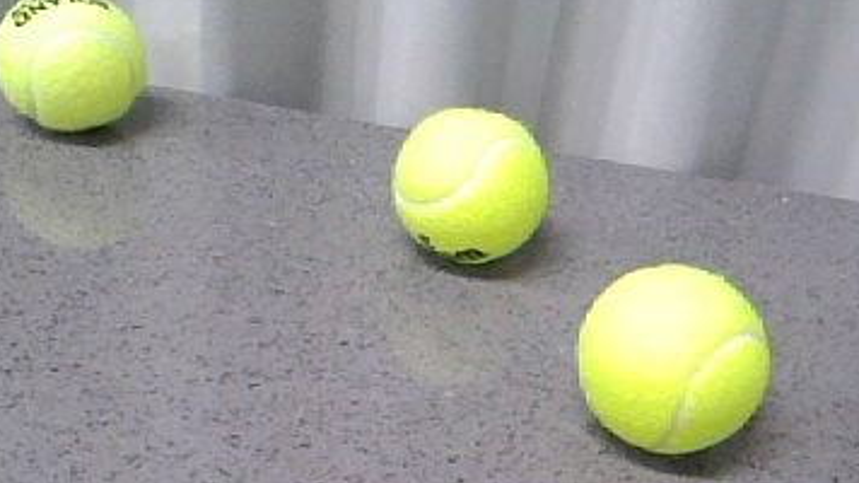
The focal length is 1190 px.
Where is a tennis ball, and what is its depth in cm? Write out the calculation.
Position in the image: (671, 339)
Opposite edges: (580, 358), (768, 358)
Apparent span = 768 − 580 = 188 px
Real span ≈ 6.4 cm
Distance = focal length × real span / apparent span = 1190 × 6.4 / 188 = 40.5 cm
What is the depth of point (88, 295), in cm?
46.5
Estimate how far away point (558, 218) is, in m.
0.576
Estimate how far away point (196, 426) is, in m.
0.407
